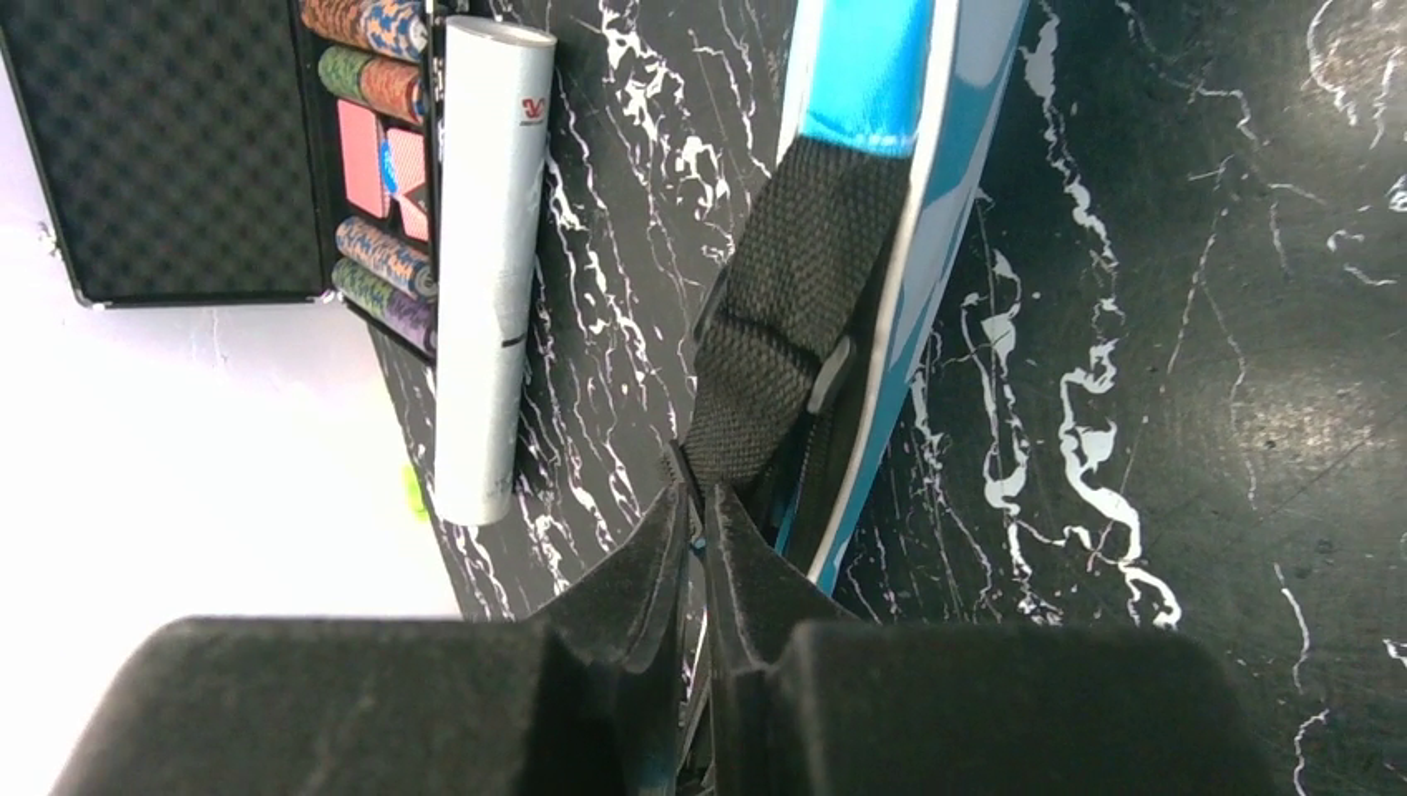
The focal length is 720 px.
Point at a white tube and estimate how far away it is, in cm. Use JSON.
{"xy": [495, 50], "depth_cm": 42.2}
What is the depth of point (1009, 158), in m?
0.296
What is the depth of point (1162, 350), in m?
0.278
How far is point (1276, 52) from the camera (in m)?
0.232
